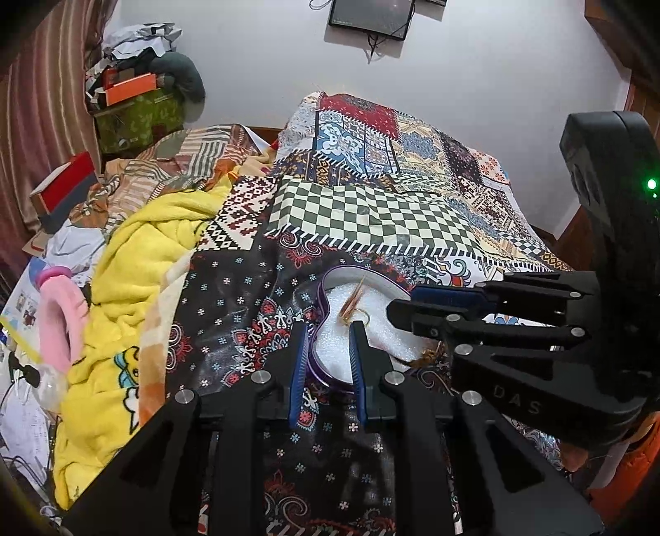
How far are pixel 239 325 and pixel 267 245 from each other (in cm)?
8.1

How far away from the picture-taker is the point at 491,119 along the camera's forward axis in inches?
45.45

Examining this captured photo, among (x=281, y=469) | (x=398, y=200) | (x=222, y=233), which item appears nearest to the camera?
(x=281, y=469)

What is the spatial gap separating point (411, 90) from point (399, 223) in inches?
51.92

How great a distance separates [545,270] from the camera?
28.6 cm

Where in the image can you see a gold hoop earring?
(364, 316)

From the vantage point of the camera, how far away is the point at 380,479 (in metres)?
0.115

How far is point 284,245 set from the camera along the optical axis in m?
0.228

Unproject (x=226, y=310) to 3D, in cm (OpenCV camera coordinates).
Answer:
(-8.9, 3.8, 20.1)

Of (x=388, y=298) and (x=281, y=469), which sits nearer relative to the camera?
(x=281, y=469)

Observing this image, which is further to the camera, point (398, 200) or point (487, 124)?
point (487, 124)

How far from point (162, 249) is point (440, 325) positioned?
318 millimetres

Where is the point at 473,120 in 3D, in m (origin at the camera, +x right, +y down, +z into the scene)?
(0.876, -0.897, 1.189)

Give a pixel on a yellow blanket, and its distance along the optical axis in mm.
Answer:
(136, 264), 249 mm

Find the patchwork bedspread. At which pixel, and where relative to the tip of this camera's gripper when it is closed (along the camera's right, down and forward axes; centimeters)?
(371,215), offset (4.8, -9.4, 15.9)

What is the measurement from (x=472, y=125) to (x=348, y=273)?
1.597 meters

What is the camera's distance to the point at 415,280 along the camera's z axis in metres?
0.247

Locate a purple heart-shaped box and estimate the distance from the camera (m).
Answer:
[323,285], 0.181 m

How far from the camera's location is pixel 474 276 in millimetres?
245

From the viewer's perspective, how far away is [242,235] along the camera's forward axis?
244 mm

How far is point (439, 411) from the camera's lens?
0.207ft
